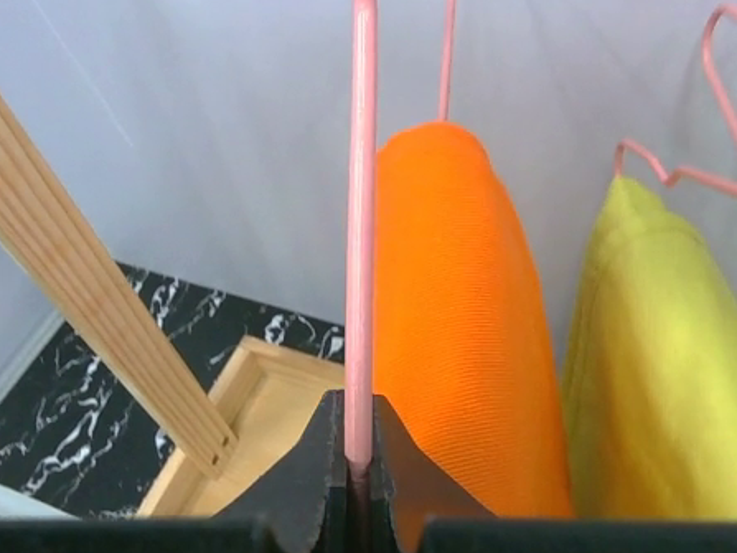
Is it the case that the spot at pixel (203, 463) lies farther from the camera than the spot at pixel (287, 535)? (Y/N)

Y

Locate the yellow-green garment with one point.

(671, 400)

